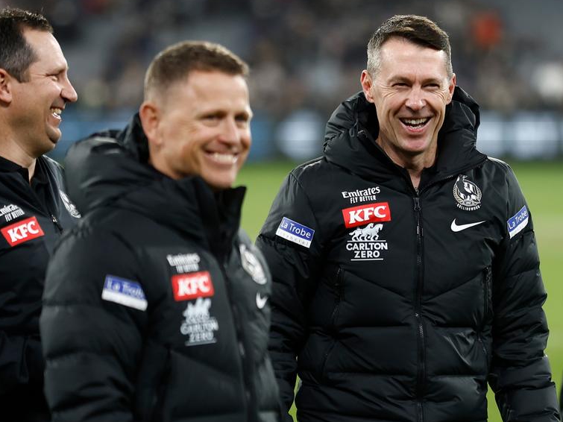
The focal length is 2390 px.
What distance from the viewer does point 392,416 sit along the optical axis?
8.14 m

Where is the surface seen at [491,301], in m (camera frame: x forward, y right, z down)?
(8.57, 0.75, 0.33)

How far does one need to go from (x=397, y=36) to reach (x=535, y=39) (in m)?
53.6

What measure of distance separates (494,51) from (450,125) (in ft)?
166

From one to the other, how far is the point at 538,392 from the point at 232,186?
2438mm

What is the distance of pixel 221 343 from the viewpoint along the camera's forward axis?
6.10 m

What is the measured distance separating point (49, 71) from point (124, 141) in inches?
82.7

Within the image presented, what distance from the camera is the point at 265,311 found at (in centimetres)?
667

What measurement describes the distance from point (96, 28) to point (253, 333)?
55669 millimetres

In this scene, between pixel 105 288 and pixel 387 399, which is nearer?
pixel 105 288

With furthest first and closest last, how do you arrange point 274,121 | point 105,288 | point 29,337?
point 274,121
point 29,337
point 105,288

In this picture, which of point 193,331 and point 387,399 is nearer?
point 193,331

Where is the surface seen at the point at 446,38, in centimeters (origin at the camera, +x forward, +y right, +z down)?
(885, 61, -64)

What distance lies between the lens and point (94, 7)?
61.8m

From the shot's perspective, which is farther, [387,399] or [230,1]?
[230,1]

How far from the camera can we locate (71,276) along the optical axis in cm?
590

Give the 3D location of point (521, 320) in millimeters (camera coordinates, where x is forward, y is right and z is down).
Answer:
(8635, 868, 395)

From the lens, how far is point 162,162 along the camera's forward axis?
20.8 feet

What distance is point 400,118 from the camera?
8601mm

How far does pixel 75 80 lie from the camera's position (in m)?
58.1

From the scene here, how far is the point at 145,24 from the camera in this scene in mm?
59592

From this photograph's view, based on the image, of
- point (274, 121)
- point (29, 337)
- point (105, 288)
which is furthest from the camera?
point (274, 121)

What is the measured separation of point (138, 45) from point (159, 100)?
52218mm
